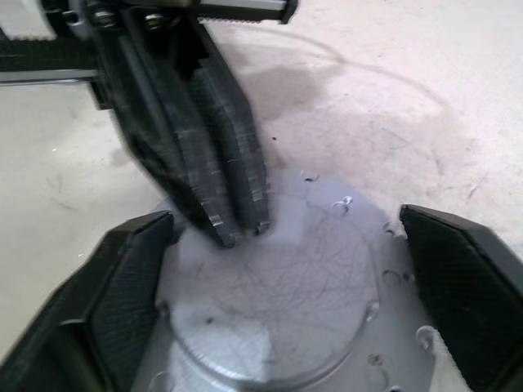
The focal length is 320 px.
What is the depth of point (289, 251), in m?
0.089
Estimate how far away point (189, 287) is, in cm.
8.3
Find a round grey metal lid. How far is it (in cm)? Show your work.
Pixel: (270, 310)
Edge pixels: (178, 262), (377, 299)
Size in the image = √((377 − 178)² + (299 − 262)²) = 202 px
Physical size ≈ 5.3 cm
Distance = focal length × physical size / size in the image = 320 × 5.3 / 202 = 8.4 cm
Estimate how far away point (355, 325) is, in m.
0.077
